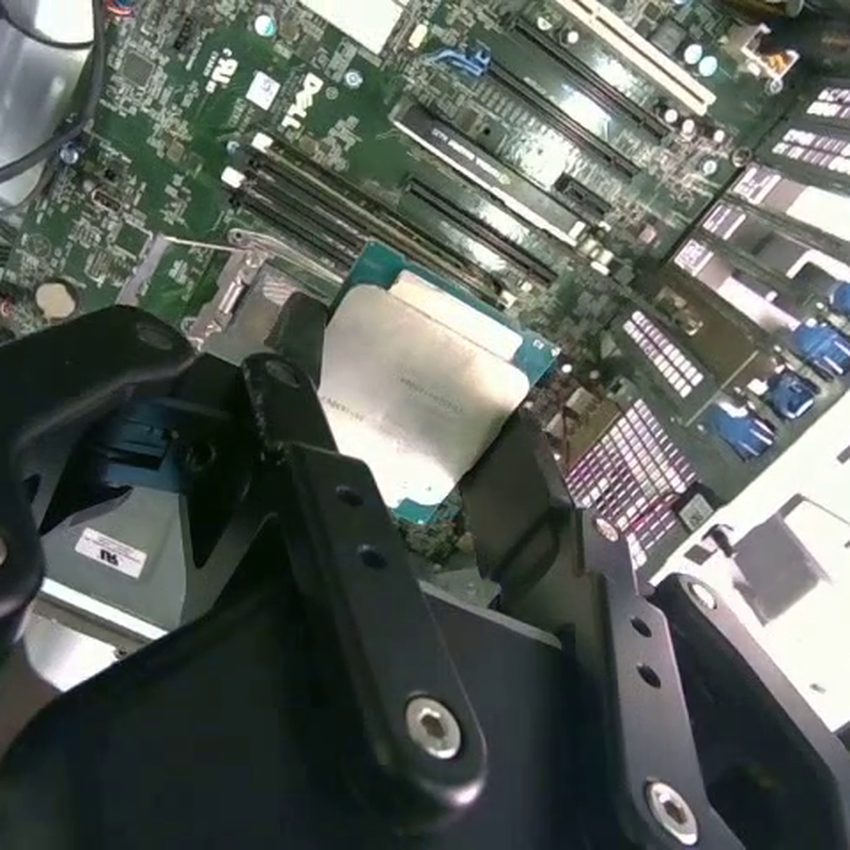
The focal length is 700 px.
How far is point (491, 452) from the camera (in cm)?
14.8
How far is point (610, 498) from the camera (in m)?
0.338
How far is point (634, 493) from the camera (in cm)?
32.1
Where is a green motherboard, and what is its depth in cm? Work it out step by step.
Pixel: (282, 114)
Edges: (55, 176), (735, 176)
Size in the image = 735 - 55 = 680 px
Physical size: about 33.4 cm
Distance = focal length * physical size / size in the image = 700 * 33.4 / 680 = 34.4 cm
